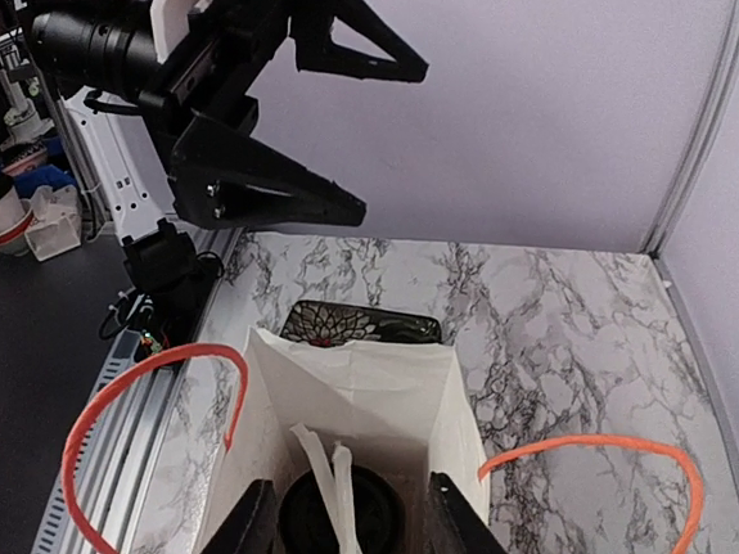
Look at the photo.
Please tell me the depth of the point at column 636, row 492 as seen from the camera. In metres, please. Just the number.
0.398
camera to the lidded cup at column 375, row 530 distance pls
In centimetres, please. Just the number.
26.9
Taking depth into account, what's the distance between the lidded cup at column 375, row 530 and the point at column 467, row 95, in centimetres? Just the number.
53.4
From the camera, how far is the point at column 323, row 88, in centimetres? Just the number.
57.9
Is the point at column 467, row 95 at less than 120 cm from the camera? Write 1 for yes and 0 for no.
1
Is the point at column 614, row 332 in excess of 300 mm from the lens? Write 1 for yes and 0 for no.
1
